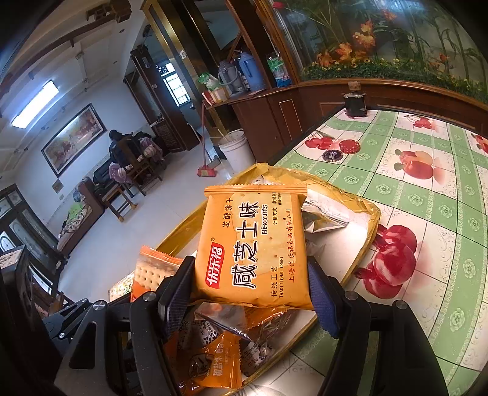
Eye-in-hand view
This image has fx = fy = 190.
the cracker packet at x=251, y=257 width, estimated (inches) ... 2.6
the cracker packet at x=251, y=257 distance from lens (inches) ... 4.2
